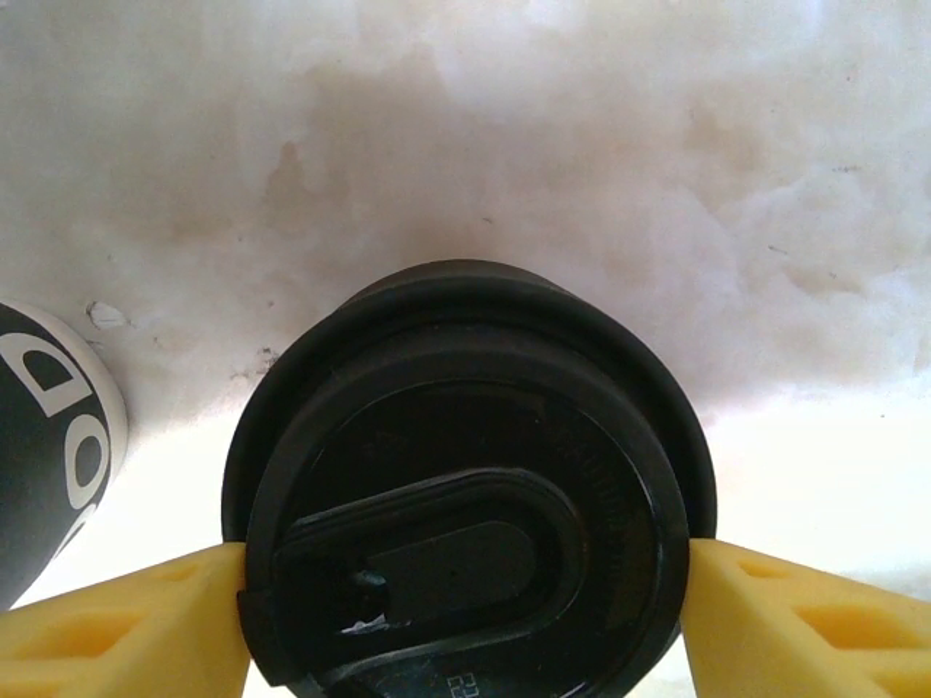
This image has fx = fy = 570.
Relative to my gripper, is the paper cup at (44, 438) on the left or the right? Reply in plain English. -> The paper cup at (44, 438) lies to the gripper's left.
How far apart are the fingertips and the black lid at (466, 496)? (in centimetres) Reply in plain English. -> Measured at the fingertips, my distance to the black lid at (466, 496) is 1.7 centimetres.
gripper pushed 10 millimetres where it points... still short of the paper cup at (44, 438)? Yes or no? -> Yes.
